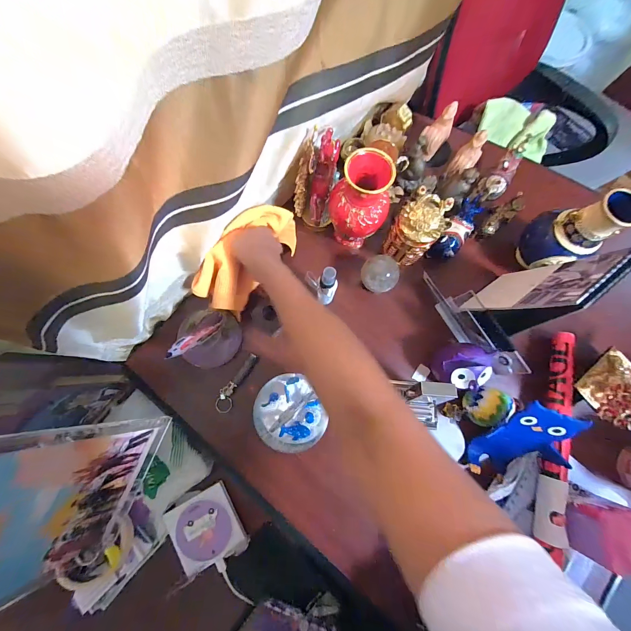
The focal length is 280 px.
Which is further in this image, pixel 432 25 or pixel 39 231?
pixel 432 25

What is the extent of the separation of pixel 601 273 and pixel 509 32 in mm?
798

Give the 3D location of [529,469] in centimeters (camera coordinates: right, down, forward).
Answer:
(31.3, 22.5, 41.0)

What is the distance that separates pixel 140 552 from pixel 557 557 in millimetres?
587

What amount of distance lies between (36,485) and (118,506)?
0.094 metres

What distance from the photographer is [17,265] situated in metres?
0.228

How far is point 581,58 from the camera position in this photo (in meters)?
0.904

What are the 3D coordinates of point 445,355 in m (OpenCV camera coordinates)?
(0.197, 0.061, 0.428)

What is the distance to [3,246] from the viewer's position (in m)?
0.209

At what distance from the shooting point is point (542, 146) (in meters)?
0.685

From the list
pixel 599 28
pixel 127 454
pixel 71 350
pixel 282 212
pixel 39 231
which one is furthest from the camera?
pixel 599 28

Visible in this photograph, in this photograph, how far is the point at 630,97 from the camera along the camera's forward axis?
885mm

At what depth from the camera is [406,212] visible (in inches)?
15.09

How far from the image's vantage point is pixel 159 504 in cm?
44.2

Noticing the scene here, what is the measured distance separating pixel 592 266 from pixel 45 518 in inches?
21.84

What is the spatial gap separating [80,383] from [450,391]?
0.509m

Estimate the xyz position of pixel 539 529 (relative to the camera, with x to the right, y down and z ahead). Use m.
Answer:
(0.303, 0.289, 0.378)

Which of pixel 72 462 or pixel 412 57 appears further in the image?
pixel 412 57

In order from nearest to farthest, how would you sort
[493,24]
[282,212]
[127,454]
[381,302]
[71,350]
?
[127,454], [71,350], [282,212], [381,302], [493,24]

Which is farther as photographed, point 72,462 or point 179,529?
point 179,529

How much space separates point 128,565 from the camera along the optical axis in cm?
41.3

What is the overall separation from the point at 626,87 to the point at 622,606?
1.329m

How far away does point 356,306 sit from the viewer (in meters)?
0.473
